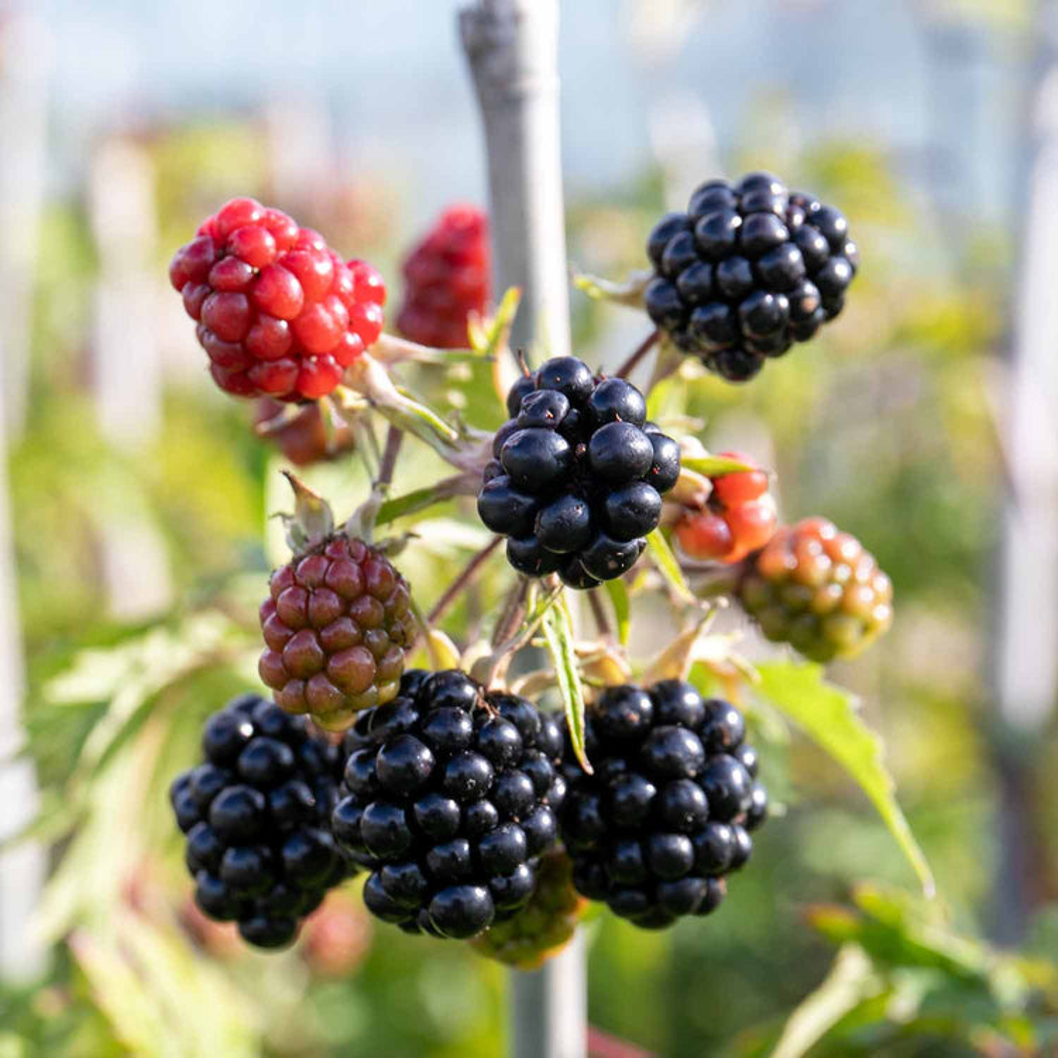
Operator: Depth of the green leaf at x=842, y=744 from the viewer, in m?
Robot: 0.187 meters
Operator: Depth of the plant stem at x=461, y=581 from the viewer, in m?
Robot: 0.178 meters
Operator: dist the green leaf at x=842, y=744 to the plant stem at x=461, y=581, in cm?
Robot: 4.2 centimeters
